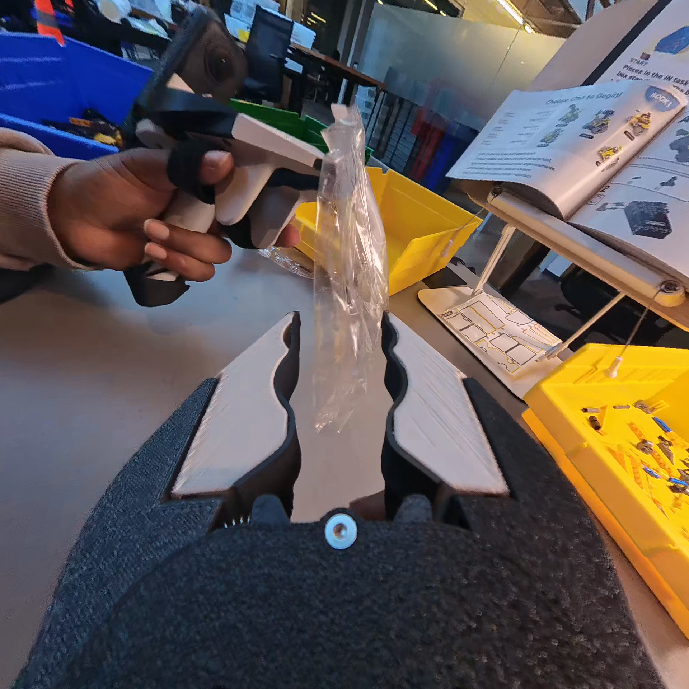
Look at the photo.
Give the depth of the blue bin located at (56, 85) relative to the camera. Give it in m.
0.45 m, roughly.

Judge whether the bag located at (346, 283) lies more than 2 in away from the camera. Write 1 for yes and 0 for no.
1

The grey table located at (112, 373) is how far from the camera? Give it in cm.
21 cm, roughly.

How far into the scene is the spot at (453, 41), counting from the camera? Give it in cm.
Maybe 378 cm.

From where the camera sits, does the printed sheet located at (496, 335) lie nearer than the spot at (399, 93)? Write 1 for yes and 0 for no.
1

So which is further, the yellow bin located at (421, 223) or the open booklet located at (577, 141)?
The yellow bin is the farther one.

